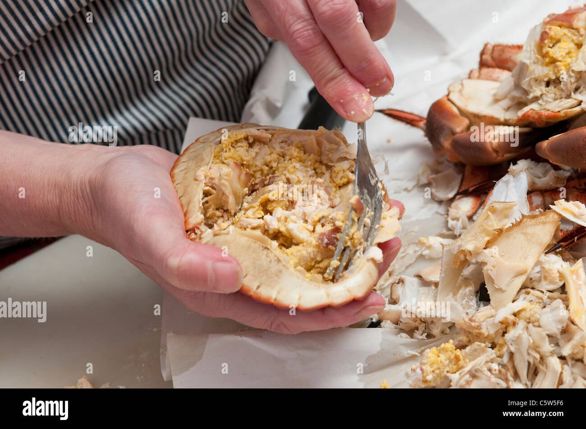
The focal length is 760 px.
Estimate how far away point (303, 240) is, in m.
0.430
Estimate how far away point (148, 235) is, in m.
0.410
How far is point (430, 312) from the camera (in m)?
0.445
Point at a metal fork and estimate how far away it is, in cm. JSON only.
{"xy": [370, 206], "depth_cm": 43.8}
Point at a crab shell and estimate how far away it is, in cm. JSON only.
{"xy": [263, 250], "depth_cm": 41.7}
